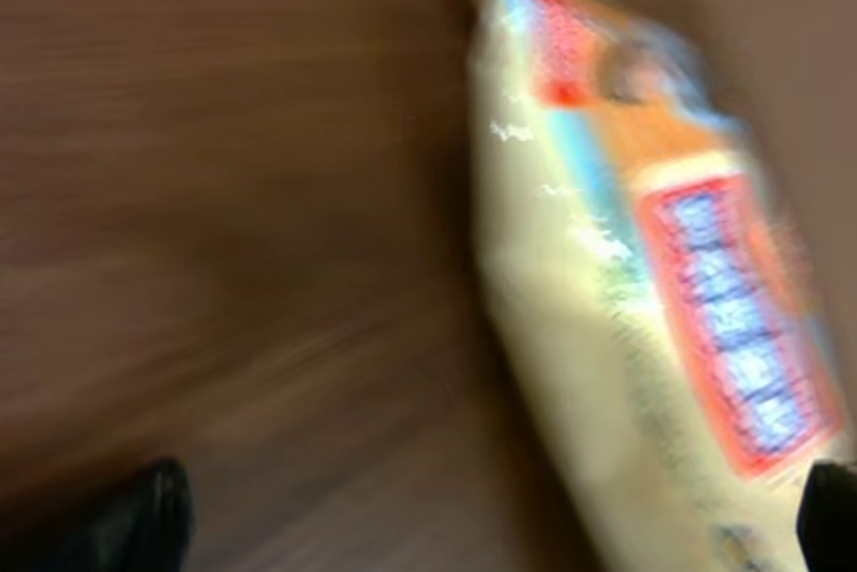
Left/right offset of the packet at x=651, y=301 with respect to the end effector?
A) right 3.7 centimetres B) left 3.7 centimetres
A
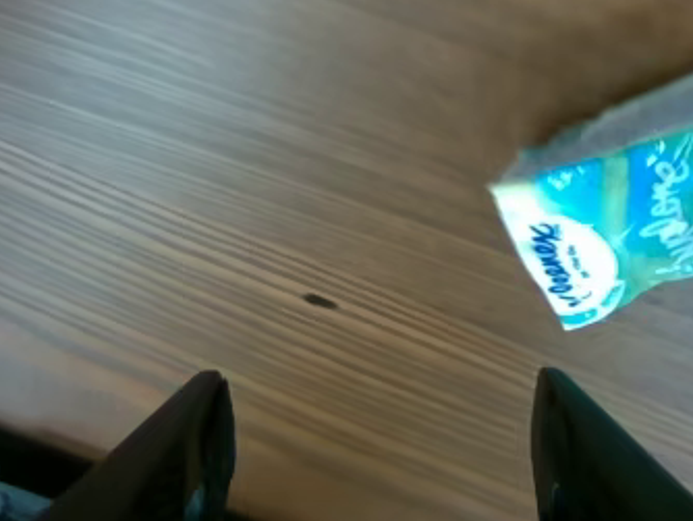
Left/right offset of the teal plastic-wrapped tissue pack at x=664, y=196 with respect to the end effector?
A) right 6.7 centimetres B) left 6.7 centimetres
A
